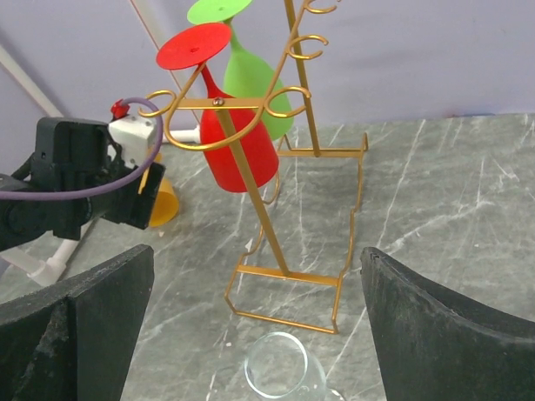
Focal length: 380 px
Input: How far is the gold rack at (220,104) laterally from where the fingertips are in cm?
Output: Left: 3.4 cm
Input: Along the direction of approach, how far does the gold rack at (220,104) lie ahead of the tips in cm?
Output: ~17.2 cm
